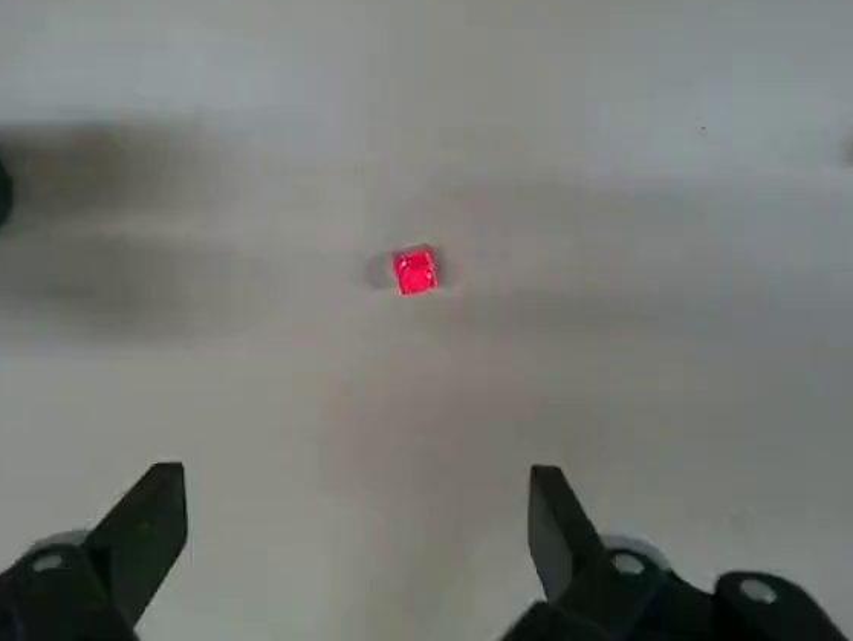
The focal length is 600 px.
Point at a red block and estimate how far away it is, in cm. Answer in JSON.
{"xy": [415, 270], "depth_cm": 49.8}
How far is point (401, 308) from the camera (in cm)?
53.8
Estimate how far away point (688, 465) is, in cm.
57.2
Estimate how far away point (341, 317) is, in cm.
53.9
